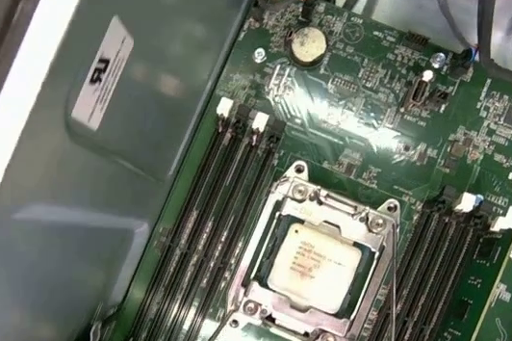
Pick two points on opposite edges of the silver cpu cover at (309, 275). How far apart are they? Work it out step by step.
Physical span ~ 8.3 cm
Opposite edges: (283, 336), (344, 197)
Span in the image = sqrt((344 - 283)**2 + (336 - 197)**2) = 152 px
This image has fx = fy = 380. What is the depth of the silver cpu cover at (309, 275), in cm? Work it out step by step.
Depth = focal length * physical span / span in the image = 380 * 8.3 / 152 = 20.8 cm
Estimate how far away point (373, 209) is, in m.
0.210
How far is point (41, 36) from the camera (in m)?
0.070
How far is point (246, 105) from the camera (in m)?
0.218
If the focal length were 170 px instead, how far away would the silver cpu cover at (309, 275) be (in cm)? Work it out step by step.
Depth = focal length * physical span / span in the image = 170 * 8.3 / 152 = 9.3 cm
